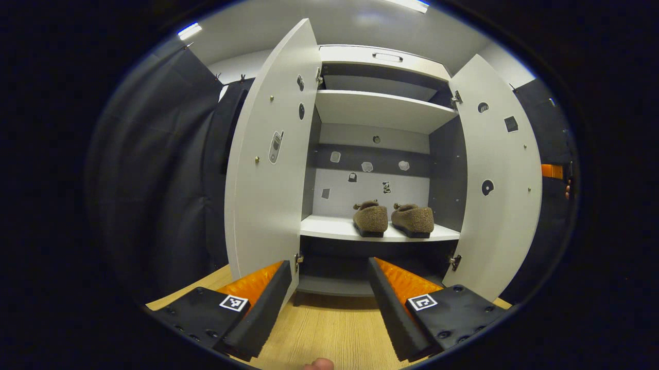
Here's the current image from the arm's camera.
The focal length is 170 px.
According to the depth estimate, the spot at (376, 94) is 0.458 m from the camera.
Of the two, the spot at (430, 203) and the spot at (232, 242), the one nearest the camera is the spot at (232, 242).
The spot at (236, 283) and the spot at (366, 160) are 0.739 m apart.
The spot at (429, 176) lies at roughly 0.720 m from the camera.
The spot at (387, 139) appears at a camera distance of 0.733 m.
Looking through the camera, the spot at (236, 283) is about 0.090 m away.
